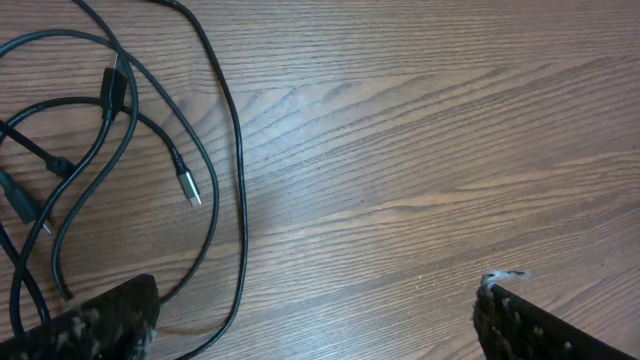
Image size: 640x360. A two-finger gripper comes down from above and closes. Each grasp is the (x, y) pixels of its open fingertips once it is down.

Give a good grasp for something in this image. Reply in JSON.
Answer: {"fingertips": [[215, 141], [260, 140]]}

